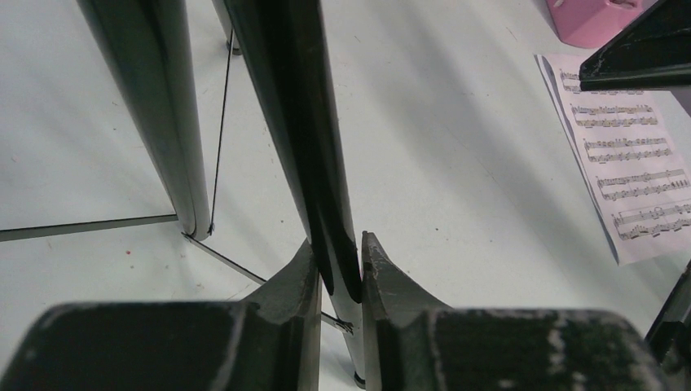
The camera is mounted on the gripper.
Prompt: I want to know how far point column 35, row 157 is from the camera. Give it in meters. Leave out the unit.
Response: 0.254

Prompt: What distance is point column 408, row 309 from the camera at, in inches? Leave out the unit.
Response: 2.8

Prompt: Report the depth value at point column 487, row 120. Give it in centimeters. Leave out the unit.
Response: 41.7

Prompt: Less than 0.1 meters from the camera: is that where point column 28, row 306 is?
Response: nope

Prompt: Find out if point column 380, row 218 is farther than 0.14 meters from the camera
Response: yep

